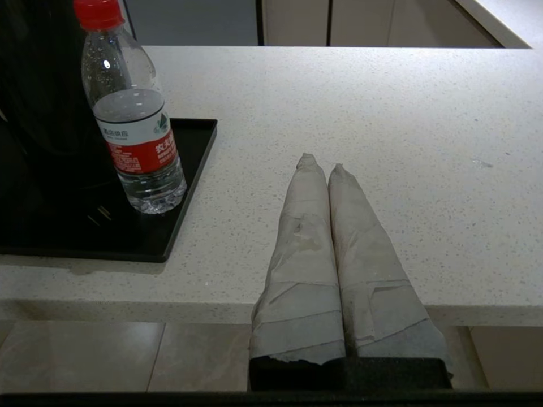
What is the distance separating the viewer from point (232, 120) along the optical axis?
55.7 centimetres

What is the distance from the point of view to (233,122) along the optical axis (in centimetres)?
55.1

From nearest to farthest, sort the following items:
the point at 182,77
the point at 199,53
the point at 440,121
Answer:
the point at 440,121
the point at 182,77
the point at 199,53

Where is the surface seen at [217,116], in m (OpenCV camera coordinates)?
(-0.082, -0.133, 0.566)

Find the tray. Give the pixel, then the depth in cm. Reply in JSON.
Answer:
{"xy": [192, 151], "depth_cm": 50.0}

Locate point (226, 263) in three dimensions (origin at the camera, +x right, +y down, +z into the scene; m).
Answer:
(-0.044, 0.060, 0.364)

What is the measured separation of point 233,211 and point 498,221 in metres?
0.295

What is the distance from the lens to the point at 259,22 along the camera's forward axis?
1.820m

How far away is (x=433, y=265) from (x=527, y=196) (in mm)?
171

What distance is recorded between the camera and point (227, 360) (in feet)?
3.588

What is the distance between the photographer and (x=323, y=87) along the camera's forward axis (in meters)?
0.624

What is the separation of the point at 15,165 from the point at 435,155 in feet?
1.794

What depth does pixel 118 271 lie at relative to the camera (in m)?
0.363

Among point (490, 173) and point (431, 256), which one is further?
point (490, 173)

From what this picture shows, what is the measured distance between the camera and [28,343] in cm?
116.9

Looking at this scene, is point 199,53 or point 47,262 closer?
point 47,262

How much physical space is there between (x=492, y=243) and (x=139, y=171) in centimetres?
36.8

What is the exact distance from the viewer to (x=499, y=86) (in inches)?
23.94
